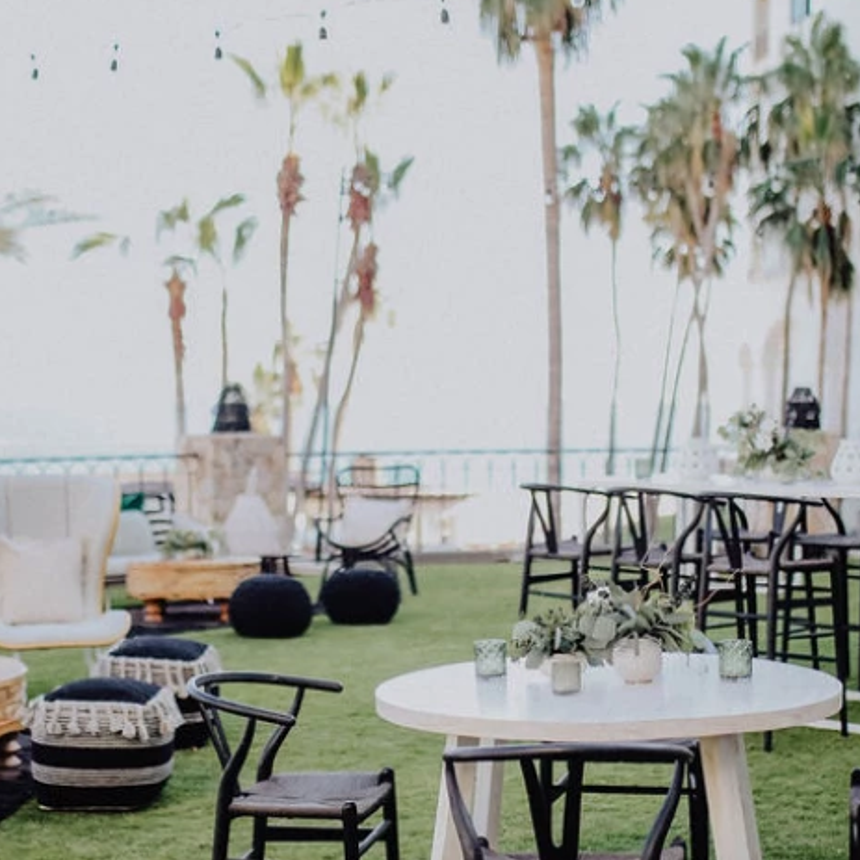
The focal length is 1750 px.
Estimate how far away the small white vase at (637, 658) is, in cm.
420.7
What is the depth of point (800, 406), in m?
9.71
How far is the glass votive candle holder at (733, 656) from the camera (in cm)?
421.9
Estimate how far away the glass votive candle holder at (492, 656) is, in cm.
430.1
